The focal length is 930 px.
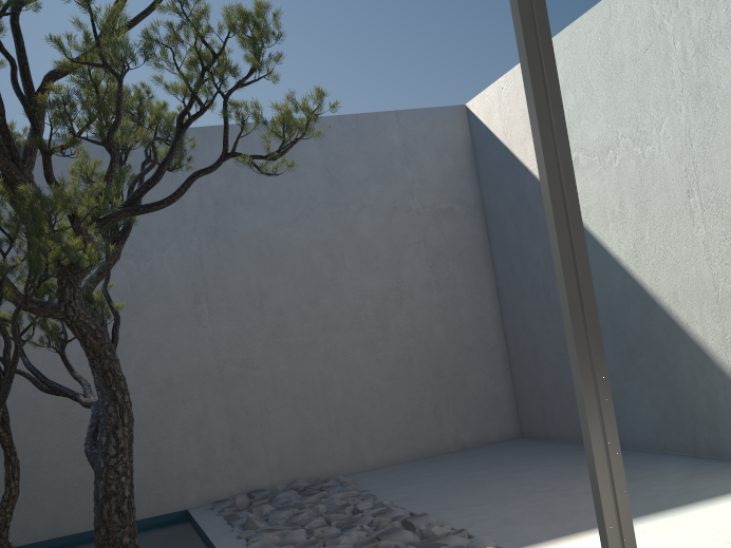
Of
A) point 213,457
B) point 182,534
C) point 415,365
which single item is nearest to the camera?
point 182,534

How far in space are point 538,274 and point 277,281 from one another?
77.0 inches

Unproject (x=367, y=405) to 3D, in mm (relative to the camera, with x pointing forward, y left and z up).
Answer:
(7190, -12, -1022)

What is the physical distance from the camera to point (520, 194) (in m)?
6.97

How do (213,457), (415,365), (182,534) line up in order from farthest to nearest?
1. (415,365)
2. (213,457)
3. (182,534)

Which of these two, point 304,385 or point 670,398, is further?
point 304,385

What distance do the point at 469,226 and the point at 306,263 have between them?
1.39 metres

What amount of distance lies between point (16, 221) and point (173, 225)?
371 cm

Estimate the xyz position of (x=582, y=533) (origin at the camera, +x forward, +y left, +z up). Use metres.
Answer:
(3.93, -0.94, -1.12)

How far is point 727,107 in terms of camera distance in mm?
1350

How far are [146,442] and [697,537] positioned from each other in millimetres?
5882

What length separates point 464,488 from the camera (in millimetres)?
5577

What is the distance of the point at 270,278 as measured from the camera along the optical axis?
710 cm

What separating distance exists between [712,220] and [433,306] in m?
6.12

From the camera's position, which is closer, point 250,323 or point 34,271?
point 34,271

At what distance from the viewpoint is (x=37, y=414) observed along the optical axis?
655 cm

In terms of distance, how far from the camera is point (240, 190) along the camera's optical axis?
7.12 m

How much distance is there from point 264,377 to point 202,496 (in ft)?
3.20

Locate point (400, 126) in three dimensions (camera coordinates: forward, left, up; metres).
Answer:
(7.53, -0.29, 1.17)

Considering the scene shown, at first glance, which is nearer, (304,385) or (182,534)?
(182,534)

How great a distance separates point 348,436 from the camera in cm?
712

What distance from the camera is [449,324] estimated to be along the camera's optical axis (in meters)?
7.45

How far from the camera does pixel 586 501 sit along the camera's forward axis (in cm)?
458
